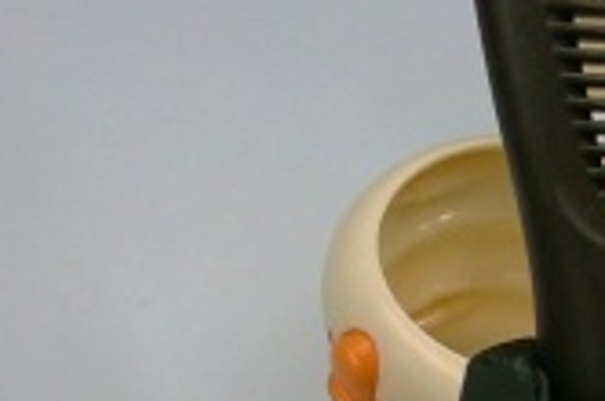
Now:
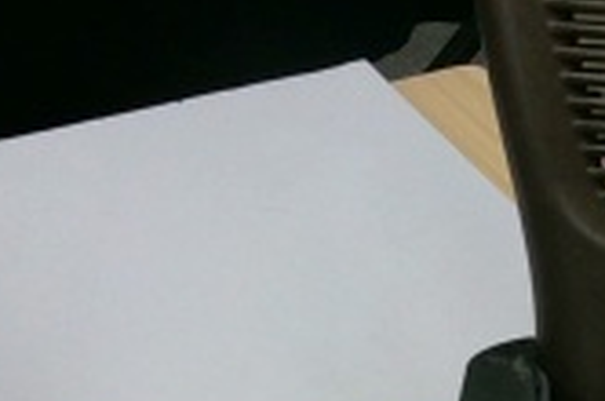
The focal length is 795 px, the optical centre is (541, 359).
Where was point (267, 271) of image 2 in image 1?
[250, 77]
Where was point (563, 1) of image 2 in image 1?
moved
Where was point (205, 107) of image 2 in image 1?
out of view
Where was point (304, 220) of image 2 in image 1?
[288, 32]
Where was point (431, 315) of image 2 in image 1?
[419, 123]
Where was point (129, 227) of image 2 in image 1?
[107, 32]
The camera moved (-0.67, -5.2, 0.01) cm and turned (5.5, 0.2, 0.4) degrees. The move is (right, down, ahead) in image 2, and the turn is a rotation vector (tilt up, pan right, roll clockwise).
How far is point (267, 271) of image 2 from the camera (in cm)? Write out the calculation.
Same point in image 1: (250, 77)
Lens distortion: small
Corrected for the turn = (250, 77) rotated by (-5.5, -0.2, -0.4) degrees = (254, 162)
Disparity in y = 162 − 271 = -109 px
Pixels from centre = 162 − 359 = -197 px
Depth = (focal length × move down − pixels from centre × move ahead) / disparity = (795 × (-5.2) − (-197) × 0.01) / (-109) = (-4134 − (-1.97)) / (-109) = -4132.03 / (-109) = 37.9 cm
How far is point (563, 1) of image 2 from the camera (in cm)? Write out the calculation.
Same point in image 1: it moved, so can't triangulate
Depth by eye ≈ 8.9 cm
